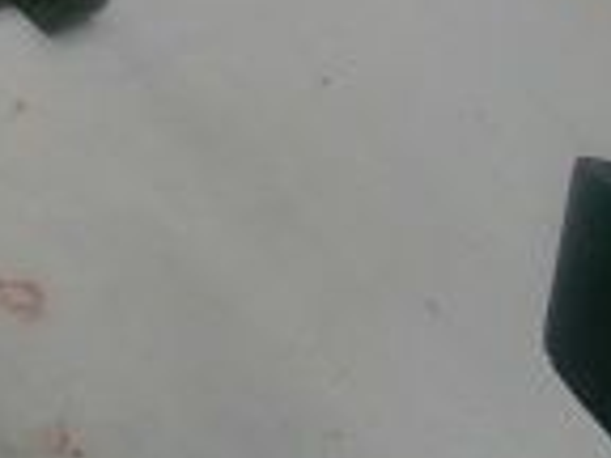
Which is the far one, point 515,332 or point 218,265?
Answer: point 515,332
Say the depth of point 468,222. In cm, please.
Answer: 25.1
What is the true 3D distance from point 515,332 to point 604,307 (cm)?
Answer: 13.9
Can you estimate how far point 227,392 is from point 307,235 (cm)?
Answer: 5.0
